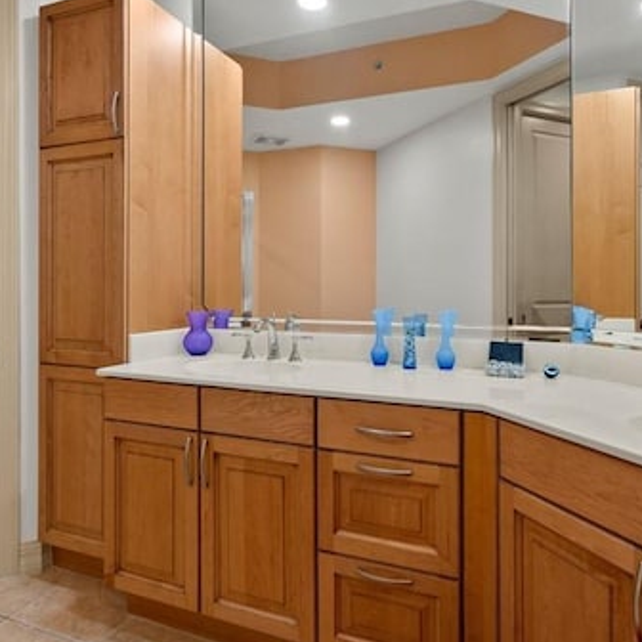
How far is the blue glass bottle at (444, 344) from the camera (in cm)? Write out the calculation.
Endpoints: (446, 310), (445, 370)
Physical size ≈ 20.6 cm
Apparent size = √((446 - 445)² + (370 - 310)²) = 60 px
Focal length ≈ 550 px
Depth = focal length × physical size / apparent size = 550 × 20.6 / 60 = 188.8 cm
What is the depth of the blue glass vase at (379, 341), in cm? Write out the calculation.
Endpoints: (382, 308), (378, 366)
Physical size ≈ 21.3 cm
Apparent size = √((382 - 378)² + (366 - 308)²) = 58 px
Depth = focal length × physical size / apparent size = 550 × 21.3 / 58 = 202.0 cm
